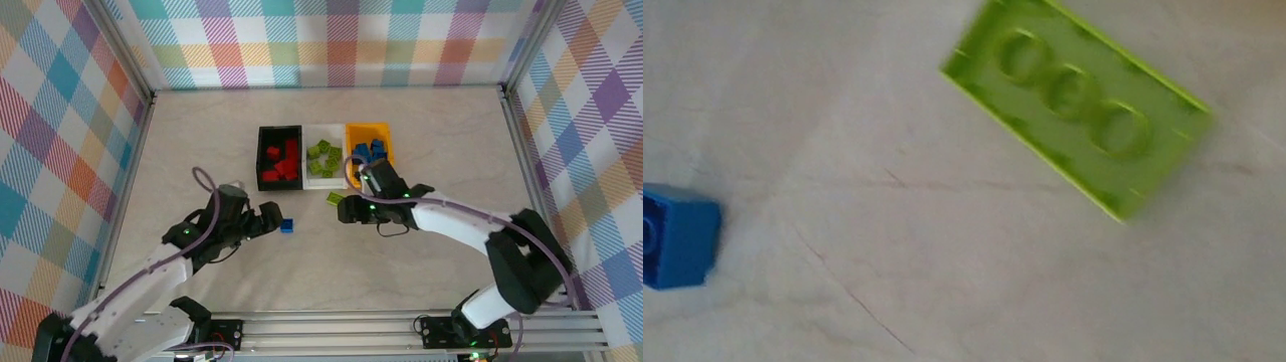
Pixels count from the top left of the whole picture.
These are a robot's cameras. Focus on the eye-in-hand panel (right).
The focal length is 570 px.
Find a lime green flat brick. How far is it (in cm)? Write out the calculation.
Position in the image: (1077, 96)
Edge pixels: (1037, 152), (1113, 43)
Size in pixels = √((1113 − 1037)² + (152 − 43)²) = 133 px
True size ≈ 3.1 cm
Distance from the camera = focal length × true size / size in pixels = 570 × 3.1 / 133 = 13.3 cm
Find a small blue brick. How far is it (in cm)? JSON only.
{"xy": [660, 235], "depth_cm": 19.5}
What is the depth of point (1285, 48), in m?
0.127
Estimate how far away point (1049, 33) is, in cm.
14.1
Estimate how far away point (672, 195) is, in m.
0.202
